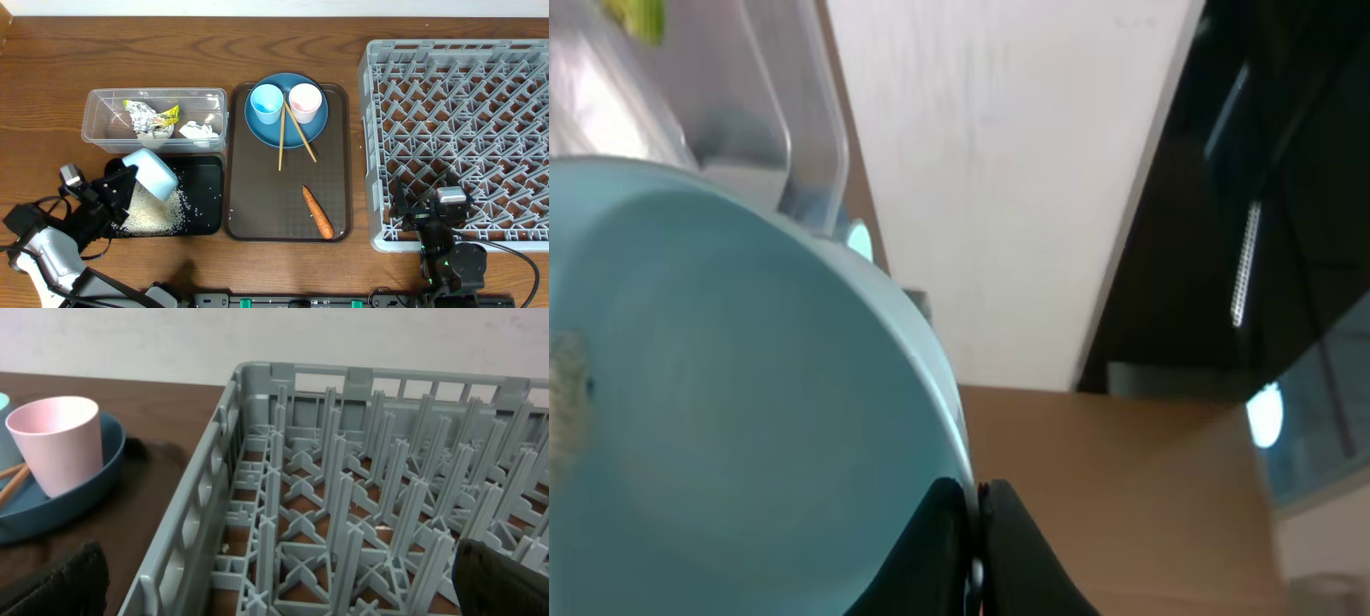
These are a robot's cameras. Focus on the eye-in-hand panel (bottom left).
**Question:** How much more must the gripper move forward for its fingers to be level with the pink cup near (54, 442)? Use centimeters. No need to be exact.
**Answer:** 19 centimeters

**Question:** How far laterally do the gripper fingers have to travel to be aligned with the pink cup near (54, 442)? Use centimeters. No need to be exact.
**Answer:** left 18 centimeters

